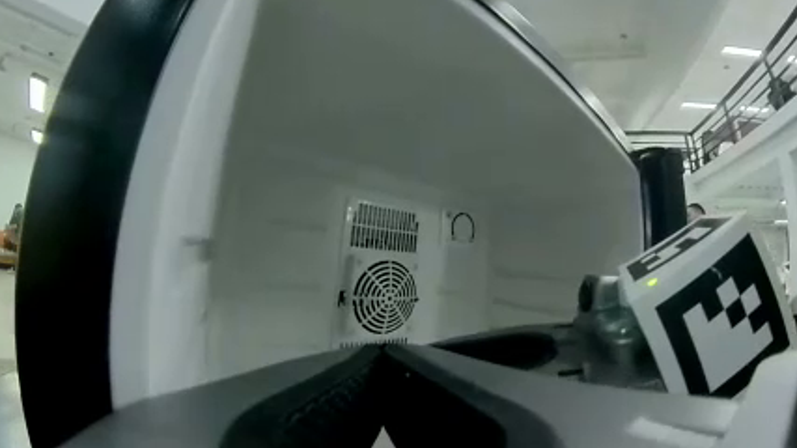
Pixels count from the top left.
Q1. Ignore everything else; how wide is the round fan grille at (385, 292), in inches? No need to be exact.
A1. 3 in

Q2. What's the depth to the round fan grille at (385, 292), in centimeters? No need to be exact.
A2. 30 cm

